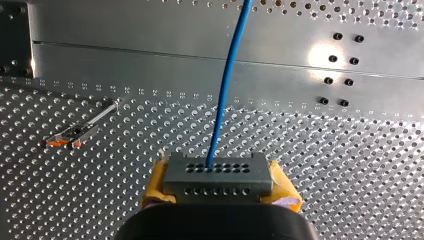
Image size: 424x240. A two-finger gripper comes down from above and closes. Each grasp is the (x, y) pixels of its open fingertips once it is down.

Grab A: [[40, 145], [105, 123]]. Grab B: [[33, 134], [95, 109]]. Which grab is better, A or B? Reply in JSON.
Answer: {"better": "A", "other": "slips"}

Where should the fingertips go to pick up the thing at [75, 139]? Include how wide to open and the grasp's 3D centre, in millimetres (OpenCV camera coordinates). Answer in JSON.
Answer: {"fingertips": [[71, 121], [75, 149]], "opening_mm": 31, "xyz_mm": [-145, 7, 313]}

